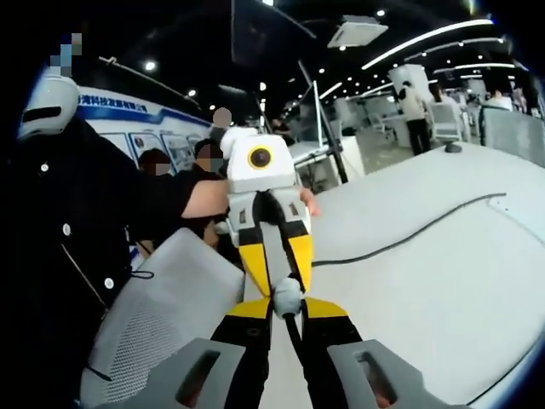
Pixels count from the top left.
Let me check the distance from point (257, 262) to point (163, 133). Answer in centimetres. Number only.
281.2
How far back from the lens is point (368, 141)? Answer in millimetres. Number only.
4064
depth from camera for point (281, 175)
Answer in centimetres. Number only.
18.4
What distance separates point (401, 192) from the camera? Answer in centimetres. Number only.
41.7
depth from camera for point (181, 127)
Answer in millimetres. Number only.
2568
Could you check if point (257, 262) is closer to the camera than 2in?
No
